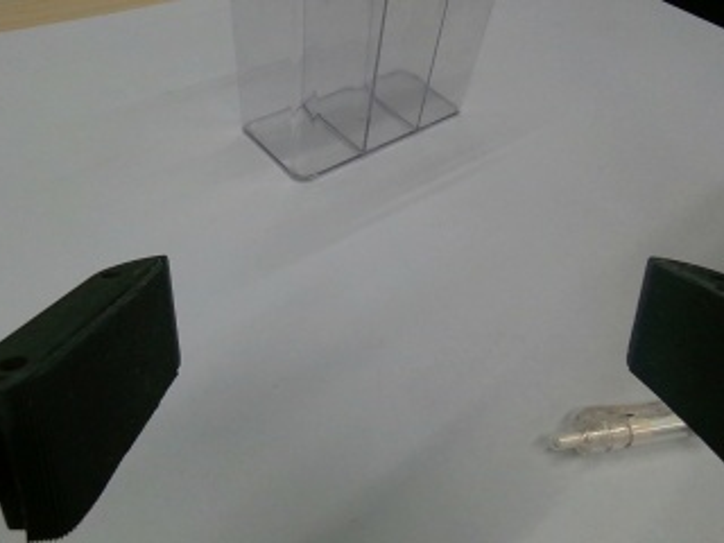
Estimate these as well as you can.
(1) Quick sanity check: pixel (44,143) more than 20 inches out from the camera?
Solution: Nope
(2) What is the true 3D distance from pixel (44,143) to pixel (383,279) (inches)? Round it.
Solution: 7 inches
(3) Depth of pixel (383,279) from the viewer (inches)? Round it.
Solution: 9 inches
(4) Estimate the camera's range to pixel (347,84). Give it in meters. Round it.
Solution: 0.23 meters
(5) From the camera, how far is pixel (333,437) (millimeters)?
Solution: 173 millimeters
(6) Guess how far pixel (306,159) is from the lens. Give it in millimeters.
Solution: 247 millimeters
